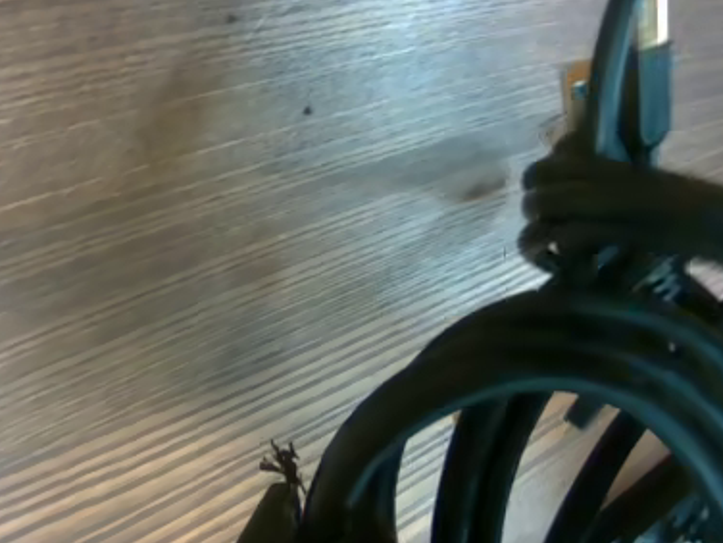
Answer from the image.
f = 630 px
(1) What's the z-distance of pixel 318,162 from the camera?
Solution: I'd say 20 centimetres.
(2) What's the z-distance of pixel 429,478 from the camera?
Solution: I'd say 29 centimetres.
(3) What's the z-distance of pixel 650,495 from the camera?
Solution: I'd say 43 centimetres.
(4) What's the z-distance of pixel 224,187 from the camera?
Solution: I'd say 19 centimetres.
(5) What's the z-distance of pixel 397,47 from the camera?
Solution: I'd say 21 centimetres.
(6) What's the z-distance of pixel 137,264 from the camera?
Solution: I'd say 18 centimetres.
